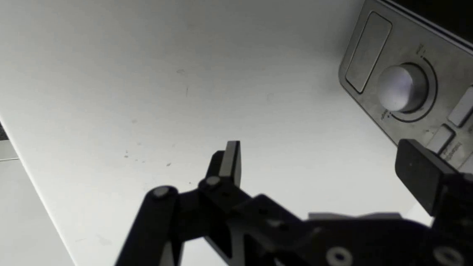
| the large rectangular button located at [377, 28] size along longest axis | 5.8 cm |
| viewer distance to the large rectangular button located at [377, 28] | 21.1 cm |
